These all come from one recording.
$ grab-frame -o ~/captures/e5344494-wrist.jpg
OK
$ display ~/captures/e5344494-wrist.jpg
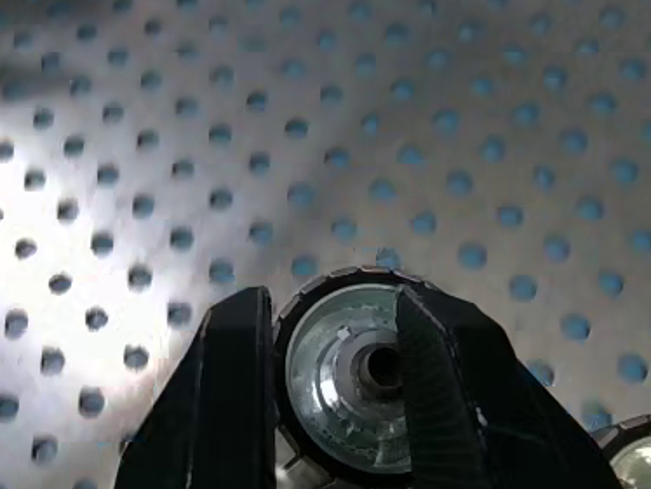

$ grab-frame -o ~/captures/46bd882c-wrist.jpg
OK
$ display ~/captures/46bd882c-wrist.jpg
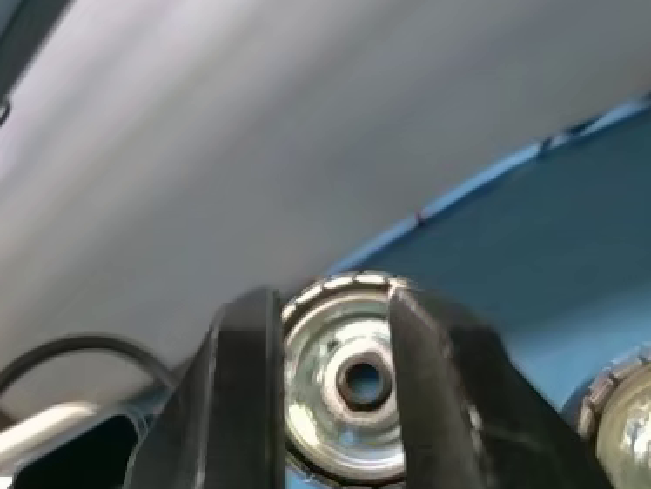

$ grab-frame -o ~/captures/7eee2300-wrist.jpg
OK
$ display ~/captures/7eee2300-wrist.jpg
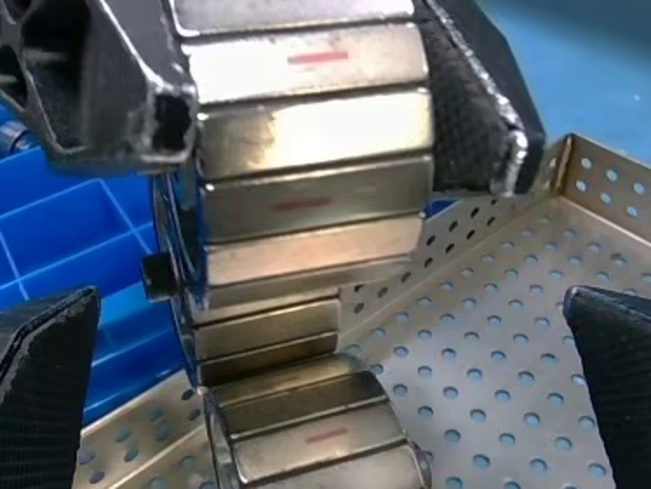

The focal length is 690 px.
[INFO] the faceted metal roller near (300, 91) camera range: 7.8 cm
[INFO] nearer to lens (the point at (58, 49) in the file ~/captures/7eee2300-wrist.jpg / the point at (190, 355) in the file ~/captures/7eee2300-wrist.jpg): The point at (58, 49) in the file ~/captures/7eee2300-wrist.jpg
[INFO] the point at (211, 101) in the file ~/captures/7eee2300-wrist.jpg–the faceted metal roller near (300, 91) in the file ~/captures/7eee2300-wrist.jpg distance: 1.0 cm
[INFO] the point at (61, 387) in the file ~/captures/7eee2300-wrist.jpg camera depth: 8.3 cm
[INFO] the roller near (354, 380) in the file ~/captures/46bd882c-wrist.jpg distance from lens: 11.0 cm
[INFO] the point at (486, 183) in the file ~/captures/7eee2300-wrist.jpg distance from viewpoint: 8.2 cm
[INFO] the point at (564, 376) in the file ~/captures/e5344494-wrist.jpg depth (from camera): 16.6 cm
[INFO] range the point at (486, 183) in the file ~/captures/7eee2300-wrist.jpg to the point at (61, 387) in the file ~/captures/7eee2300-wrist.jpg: 5.8 cm
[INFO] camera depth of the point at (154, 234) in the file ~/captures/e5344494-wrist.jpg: 17.9 cm
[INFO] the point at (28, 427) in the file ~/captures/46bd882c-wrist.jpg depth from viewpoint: 14.3 cm
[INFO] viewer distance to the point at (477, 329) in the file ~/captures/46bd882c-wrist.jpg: 8.2 cm
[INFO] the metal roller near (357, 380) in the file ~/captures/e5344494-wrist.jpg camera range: 11.3 cm
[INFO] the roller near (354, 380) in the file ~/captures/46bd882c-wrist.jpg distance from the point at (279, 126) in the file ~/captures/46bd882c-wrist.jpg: 62.3 cm
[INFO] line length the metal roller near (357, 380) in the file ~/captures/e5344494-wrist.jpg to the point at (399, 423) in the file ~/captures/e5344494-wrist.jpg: 0.9 cm
